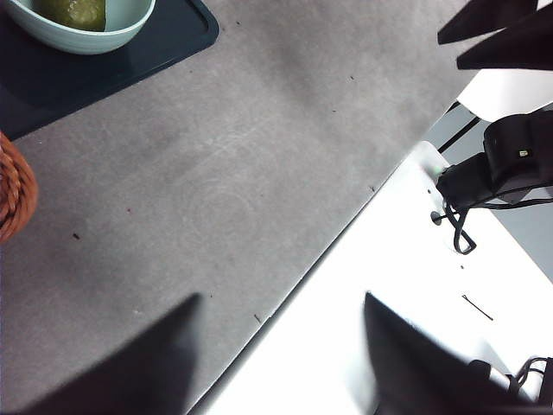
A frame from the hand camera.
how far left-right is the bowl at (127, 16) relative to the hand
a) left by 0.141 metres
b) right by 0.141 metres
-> a
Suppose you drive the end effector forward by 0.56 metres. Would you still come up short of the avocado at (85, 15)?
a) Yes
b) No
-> b
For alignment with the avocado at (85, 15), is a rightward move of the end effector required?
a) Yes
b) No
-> b
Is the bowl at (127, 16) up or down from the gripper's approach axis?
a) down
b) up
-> b
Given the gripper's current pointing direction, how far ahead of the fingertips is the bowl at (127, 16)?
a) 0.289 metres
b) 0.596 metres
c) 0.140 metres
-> a
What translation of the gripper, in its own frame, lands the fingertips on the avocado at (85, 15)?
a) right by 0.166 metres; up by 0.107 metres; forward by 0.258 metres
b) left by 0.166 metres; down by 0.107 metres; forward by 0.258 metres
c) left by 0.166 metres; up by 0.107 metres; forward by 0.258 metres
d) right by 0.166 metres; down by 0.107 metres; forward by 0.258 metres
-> c
